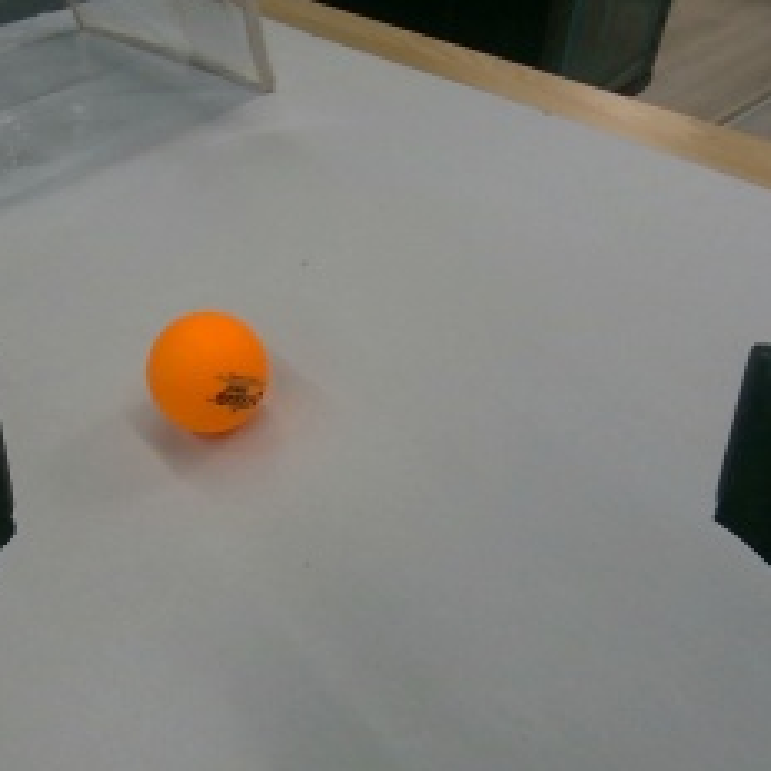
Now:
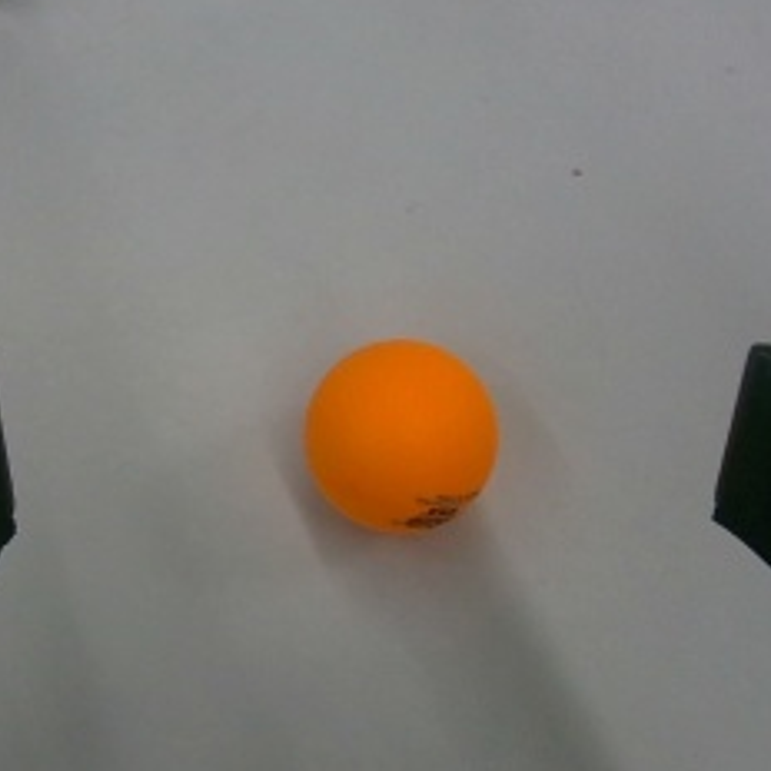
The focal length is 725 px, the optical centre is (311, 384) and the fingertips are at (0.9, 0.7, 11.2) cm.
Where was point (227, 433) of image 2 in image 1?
[98, 422]
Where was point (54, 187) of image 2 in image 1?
out of view
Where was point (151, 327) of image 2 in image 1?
[36, 380]
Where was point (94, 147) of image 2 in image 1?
out of view
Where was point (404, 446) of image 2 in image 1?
[203, 350]
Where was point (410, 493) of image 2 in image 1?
[211, 373]
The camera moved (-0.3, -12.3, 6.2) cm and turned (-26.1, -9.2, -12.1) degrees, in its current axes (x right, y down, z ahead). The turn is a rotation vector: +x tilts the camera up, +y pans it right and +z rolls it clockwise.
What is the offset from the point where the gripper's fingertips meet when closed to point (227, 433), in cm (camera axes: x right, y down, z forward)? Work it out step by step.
Same point in image 1: (98, 422)
Lens distortion: small
With the camera's turn undone = (98, 422) rotated by (26.1, 9.2, 12.1) degrees = (240, 43)
Parallax in y = 43 - 433 = -390 px
Pixels from centre = 43 - 384 = -341 px
Depth = (focal length · move down - pixels from centre · move ahead) / parallax = (725 · (-12.3) - (-341) · 6.2) / (-390) = (-8917.5 - (-2114.2)) / (-390) = -6803.3 / (-390) = 17.4 cm
Right of the camera = (x - centre x) · depth / focal length = (227 - 311) · 17.4 / 725 = -2.0 cm
Down from the camera = (y - centre y) · depth / focal length = (433 - 384) · 17.4 / 725 = 1.2 cm
Offset = (right, down, depth) - fingertips = (-2.0, 1.2, 17.4) - (0.9, 0.7, 11.2) = (-2.9, 0.5, 6.2) cm
Between the fingers? no
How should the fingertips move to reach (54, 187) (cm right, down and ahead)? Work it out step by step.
Same point in image 1: out of view, so can't triangulate
Estimated depth ≈ 20.3 cm
Right of the camera = (x - centre x) · depth / focal length = (54 - 311) · 20.3 / 725 = -7.2 cm
Down from the camera = (y - centre y) · depth / focal length = (187 - 384) · 20.3 / 725 = -5.5 cm
Offset = (right, down, depth) - fingertips = (-7.2, -5.5, 20.3) - (0.9, 0.7, 11.2) = (-8.1, -6.2, 9.1) cm
Between the fingers? no
